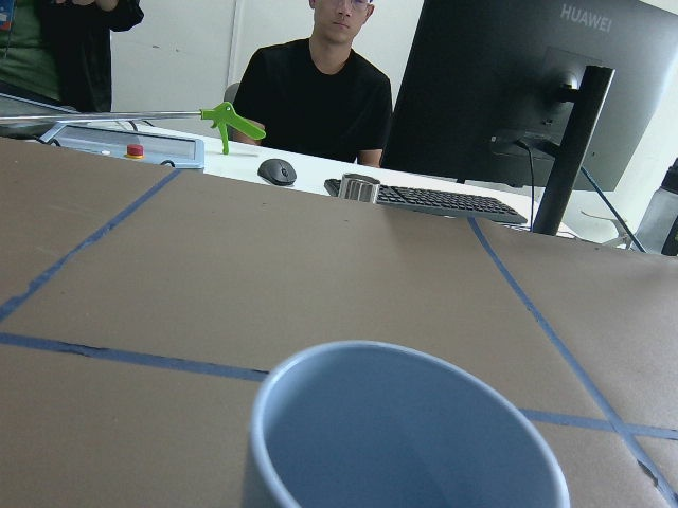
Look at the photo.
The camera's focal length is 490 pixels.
Input: Estimate depth: the keyboard @ (x=434, y=200). [inches] Digits only.
Output: 42.4
Input: What's the camera depth reading for pixel (x=167, y=323) in inches? Digits only.
Output: 13.0
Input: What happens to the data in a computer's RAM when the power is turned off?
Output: It is normally lost, because RAM only holds data while it has power.
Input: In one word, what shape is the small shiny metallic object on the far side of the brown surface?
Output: Cylindrical
Input: I want to know how far the black shirt @ (x=319, y=101) is from the camera. [inches] Digits only.
Output: 57.6
Input: Report the depth value at the black monitor @ (x=509, y=86). [inches] Digits only.
Output: 28.7
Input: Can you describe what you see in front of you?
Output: A pale blue-gray round-rimmed object is close to the camera over a brown surface marked with blue tape, with a person seated behind a desk that holds computer equipment and another person partly visible at the left.
